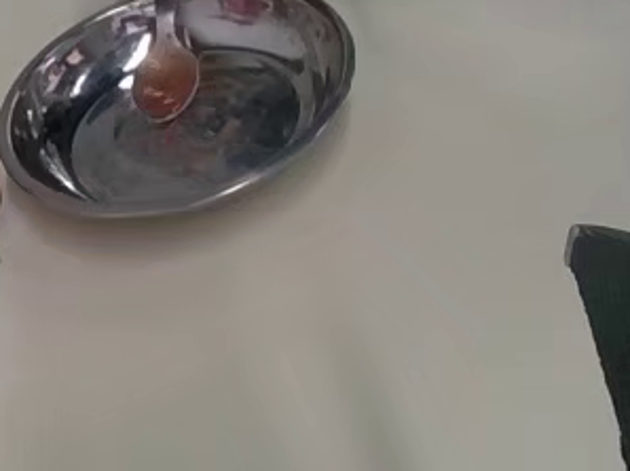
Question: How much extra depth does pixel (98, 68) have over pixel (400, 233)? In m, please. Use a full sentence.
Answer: With pixel (400, 233) set to zero depth, pixel (98, 68) sits at 0.067 m.

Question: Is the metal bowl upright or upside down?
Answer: Upright

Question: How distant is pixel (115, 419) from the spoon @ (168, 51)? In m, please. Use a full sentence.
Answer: The distance of the spoon @ (168, 51) from pixel (115, 419) is about 0.162 m.

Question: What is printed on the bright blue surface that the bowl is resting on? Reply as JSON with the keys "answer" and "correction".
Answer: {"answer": null, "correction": "The surface is a plain pale off-white, not bright blue, and no print is visible on it."}

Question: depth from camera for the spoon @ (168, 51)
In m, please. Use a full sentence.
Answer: Judging by eye, the spoon @ (168, 51) is 0.338 m from the camera.

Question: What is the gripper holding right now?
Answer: The gripper does not appear to be holding anything.

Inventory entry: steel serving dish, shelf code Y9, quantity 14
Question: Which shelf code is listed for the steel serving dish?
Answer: Y9

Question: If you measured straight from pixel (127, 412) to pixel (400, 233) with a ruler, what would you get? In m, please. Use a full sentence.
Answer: The real-world distance between pixel (127, 412) and pixel (400, 233) is approximately 0.102 m.

